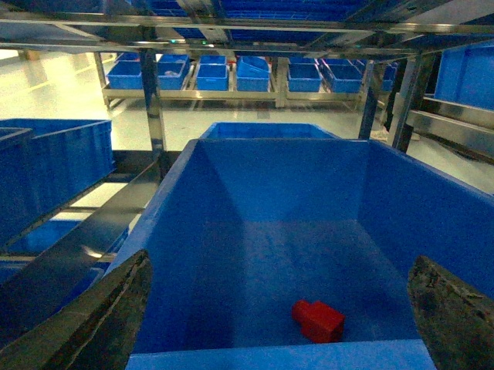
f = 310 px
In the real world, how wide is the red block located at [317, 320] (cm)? 4.4 cm
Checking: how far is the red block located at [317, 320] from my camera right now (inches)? 13.5 in
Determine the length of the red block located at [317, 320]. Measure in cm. 6.3 cm
